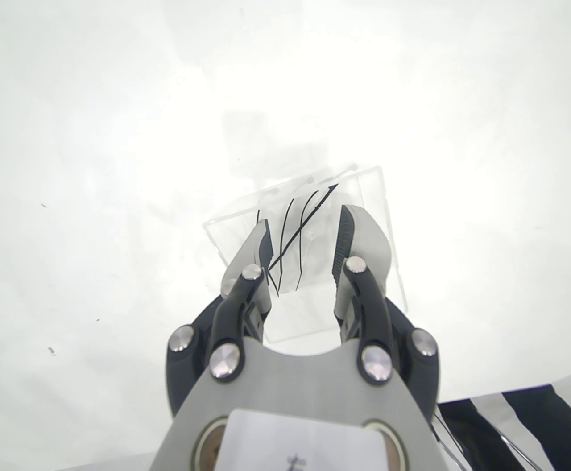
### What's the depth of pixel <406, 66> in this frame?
Maybe 0.112 m.

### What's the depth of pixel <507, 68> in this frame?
Maybe 0.112 m.

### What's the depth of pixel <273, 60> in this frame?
Maybe 0.110 m.

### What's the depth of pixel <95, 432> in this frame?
Maybe 0.263 m.

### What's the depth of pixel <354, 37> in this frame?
Maybe 0.106 m.

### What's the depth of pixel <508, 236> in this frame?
Maybe 0.153 m.

